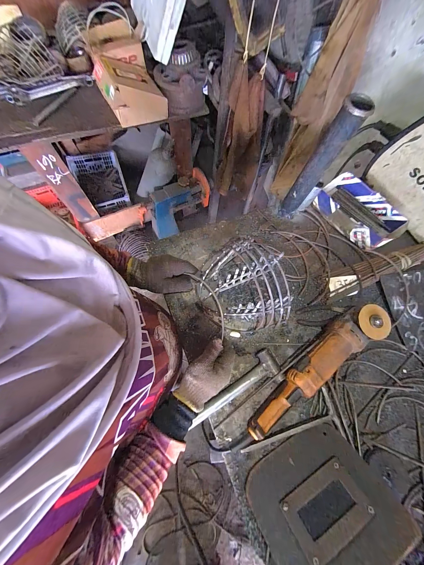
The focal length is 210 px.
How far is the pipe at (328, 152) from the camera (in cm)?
50.4
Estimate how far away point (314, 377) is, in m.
0.41
